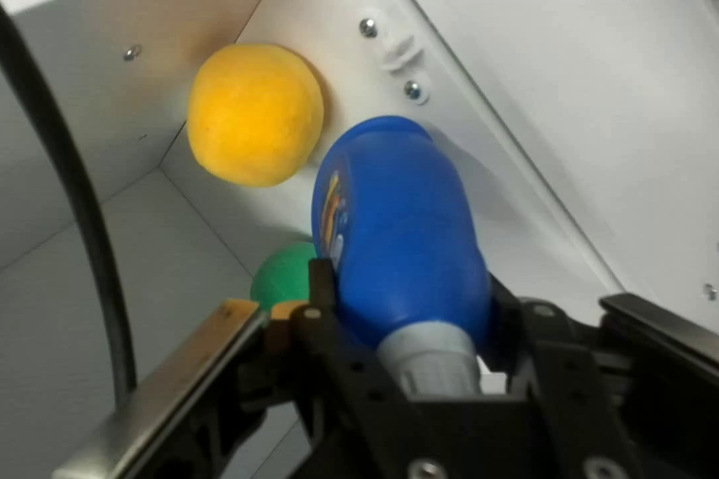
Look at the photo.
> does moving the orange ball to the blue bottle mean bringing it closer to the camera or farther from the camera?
Closer.
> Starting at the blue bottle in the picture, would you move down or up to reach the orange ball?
Up.
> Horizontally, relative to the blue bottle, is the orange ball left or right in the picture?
Left.
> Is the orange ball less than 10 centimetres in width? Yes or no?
Yes.
